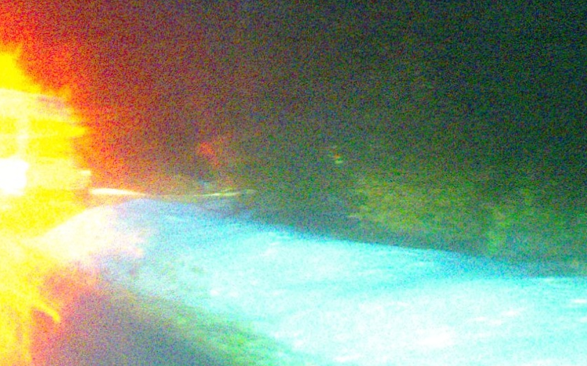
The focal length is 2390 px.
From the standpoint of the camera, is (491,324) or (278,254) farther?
(278,254)

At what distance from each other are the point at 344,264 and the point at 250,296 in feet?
3.24

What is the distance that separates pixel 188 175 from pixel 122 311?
164 feet

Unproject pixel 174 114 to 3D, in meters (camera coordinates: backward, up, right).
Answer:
(-73.56, 2.09, -3.67)

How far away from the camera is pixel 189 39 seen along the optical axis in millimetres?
74735

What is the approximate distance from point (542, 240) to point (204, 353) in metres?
6.65

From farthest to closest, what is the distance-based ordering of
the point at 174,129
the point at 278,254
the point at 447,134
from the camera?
the point at 174,129
the point at 447,134
the point at 278,254

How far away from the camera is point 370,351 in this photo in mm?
16131

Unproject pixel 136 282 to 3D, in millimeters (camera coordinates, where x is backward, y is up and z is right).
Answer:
(-24782, -1024, -1630)

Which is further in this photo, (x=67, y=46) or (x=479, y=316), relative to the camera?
(x=67, y=46)

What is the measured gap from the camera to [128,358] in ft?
53.4

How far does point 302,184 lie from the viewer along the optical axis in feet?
120

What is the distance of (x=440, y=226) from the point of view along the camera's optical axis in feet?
86.9

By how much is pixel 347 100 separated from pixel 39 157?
12.5 m

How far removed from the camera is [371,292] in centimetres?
1810

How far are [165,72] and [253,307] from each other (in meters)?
54.3

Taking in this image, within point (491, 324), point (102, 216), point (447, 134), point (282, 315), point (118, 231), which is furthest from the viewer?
point (102, 216)

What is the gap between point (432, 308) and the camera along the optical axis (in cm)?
1661

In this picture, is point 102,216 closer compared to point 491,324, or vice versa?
point 491,324

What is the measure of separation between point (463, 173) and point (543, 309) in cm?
1050

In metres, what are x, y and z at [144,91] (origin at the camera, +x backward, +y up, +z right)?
(-73.67, 2.79, -4.61)

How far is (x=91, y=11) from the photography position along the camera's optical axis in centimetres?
7371

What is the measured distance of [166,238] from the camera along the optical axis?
2963cm
